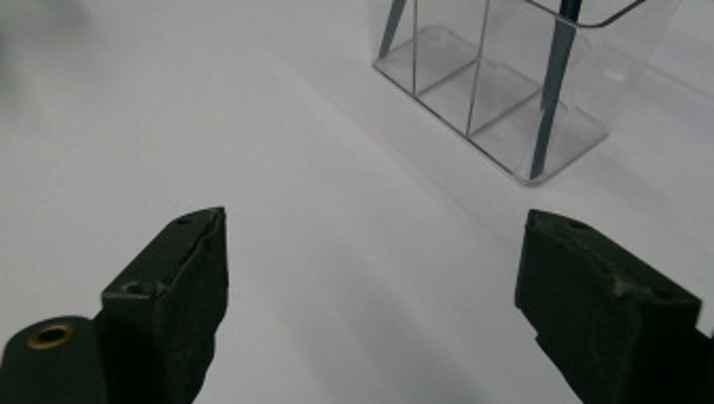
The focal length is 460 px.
Query: Estimate the camera's range to pixel (462, 290). Roughly is fine.
Result: 192 millimeters.
Query: Please tell me the depth of pixel (340, 13) as seen from the camera. Roughly is fine.
Result: 319 millimeters.
Query: Who is nearer to the camera, pixel (450, 123) or pixel (647, 193)?
Result: Pixel (647, 193).
Query: Which one is farther, camera-wise: pixel (647, 199) or pixel (134, 144)?
Result: Pixel (134, 144).
Query: What is the Euclidean distance between pixel (647, 193) and pixel (450, 123)? Roughly is fine.
Result: 95 millimeters.
Query: Distance of pixel (647, 199) relative to pixel (134, 144)? Roughly is fine.
Result: 267 millimeters.
